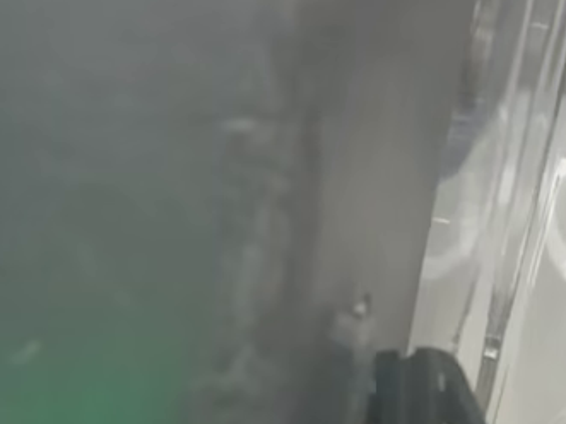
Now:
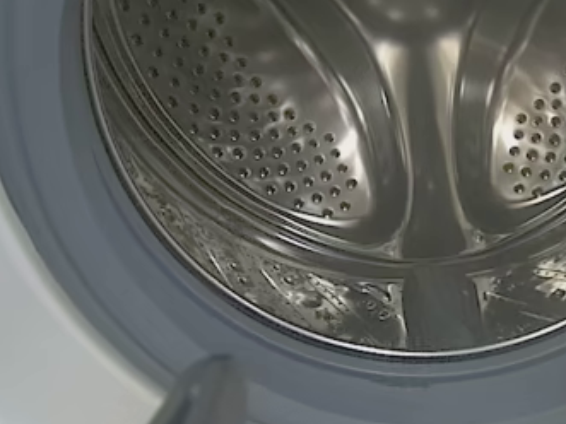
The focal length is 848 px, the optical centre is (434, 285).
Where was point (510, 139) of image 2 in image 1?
out of view
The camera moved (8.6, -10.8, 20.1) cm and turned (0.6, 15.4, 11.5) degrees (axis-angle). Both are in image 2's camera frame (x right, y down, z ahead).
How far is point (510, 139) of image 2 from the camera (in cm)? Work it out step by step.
In image 1: out of view, so can't triangulate
Depth by eye ≈ 67.7 cm
